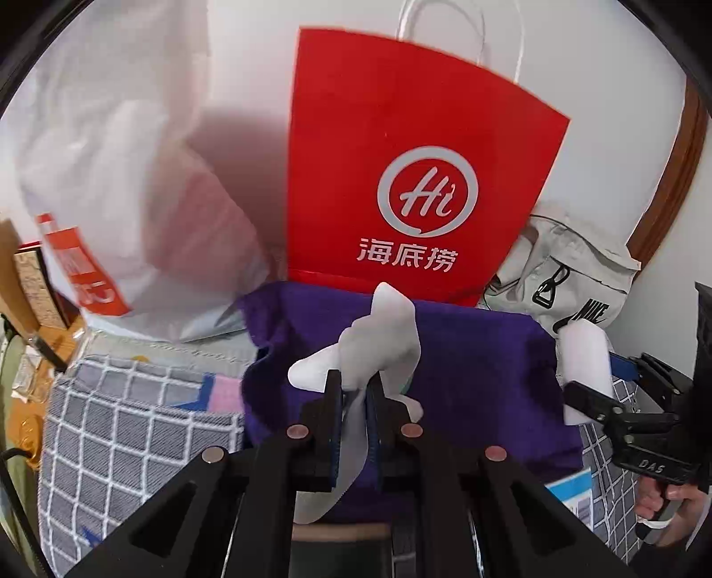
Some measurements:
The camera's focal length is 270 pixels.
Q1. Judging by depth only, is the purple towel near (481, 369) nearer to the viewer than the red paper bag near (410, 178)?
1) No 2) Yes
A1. 1)

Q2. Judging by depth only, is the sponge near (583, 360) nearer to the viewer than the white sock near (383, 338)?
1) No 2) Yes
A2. 1)

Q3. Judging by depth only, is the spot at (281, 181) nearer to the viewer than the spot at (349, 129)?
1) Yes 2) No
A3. 2)

